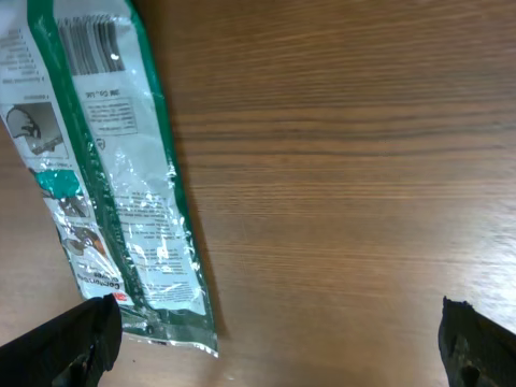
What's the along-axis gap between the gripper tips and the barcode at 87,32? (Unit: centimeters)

The barcode at 87,32: 14.7 cm.

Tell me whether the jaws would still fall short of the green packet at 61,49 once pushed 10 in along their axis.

no

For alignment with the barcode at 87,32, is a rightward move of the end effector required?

no

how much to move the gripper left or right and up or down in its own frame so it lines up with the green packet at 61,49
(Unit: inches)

It's 5.0 in to the left and 2.5 in up in the gripper's frame.

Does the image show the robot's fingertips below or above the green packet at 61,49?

The robot's fingertips appear below the green packet at 61,49 in the image.

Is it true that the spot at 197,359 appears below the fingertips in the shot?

Yes.

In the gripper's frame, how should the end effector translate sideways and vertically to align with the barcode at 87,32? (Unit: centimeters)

The alignment correction needed for the barcode at 87,32 in the end effector's frame is 10.8 cm to the left and 7.2 cm up.

